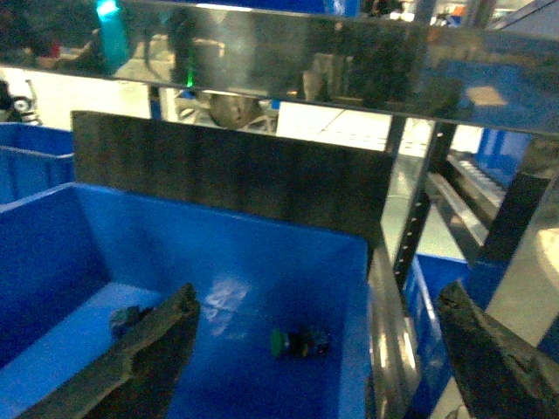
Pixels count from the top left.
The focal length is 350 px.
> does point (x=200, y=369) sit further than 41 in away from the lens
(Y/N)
N
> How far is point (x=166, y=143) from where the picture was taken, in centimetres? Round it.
~51 cm
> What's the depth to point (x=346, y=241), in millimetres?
~474 mm
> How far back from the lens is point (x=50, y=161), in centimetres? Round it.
~77 cm
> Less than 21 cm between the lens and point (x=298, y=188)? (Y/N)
N
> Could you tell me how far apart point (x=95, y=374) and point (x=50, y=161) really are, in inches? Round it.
~34 in
